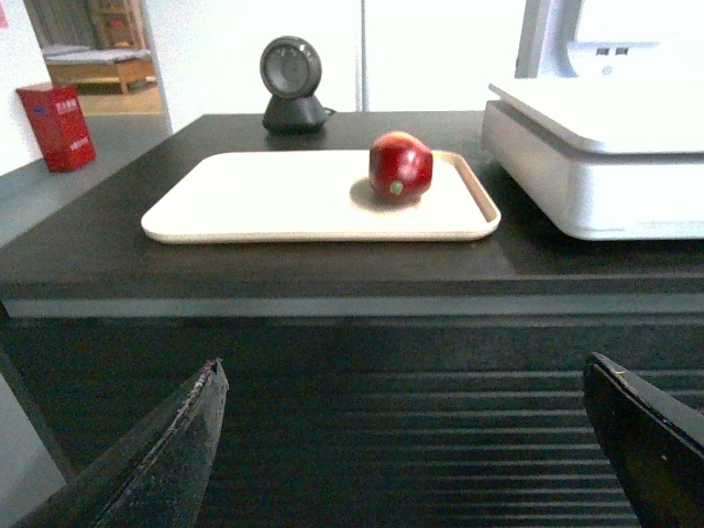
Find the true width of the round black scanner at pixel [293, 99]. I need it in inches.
3.3 inches
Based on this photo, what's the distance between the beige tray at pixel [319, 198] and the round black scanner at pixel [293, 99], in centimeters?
30.9 centimeters
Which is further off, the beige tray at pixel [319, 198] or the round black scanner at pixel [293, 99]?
the round black scanner
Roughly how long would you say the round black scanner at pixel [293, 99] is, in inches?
5.3 inches
